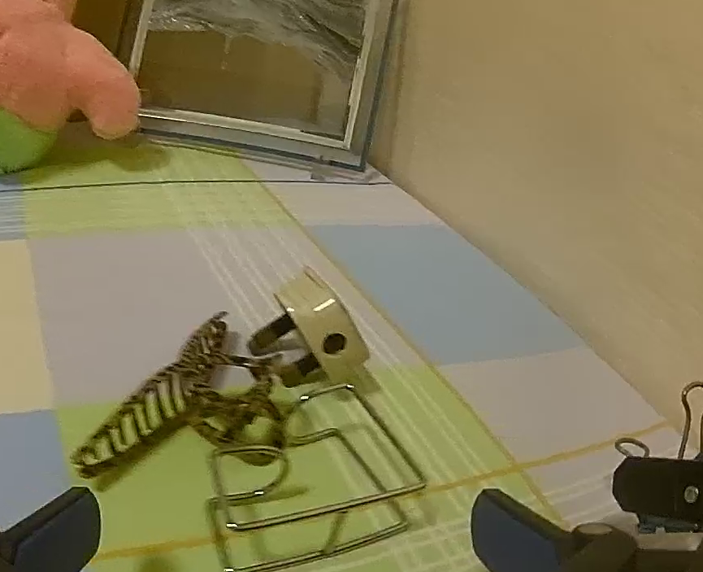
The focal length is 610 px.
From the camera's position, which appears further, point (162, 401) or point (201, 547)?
point (162, 401)

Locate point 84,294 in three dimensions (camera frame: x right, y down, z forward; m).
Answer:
(-0.130, 0.003, 0.278)

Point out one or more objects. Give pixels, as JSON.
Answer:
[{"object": "bent silver wire rack", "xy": [321, 481]}, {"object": "black-and-white striped hair clip", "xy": [149, 408]}]

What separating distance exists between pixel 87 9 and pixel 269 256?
286mm

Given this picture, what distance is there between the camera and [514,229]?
1.320ft

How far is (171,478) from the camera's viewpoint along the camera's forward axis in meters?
0.197

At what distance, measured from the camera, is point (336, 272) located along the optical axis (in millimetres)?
347

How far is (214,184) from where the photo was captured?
0.418 metres

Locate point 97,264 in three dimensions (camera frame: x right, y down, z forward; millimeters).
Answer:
(-133, -13, 303)

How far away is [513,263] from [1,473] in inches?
13.13

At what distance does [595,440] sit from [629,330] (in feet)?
0.281

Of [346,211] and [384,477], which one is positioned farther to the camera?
[346,211]

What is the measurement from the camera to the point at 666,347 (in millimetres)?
304

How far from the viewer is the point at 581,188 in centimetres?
35.0

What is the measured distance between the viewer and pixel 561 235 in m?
0.368

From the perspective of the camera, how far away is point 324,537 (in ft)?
0.628

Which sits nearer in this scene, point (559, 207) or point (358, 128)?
point (559, 207)

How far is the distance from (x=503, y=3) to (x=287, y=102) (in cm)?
18.4
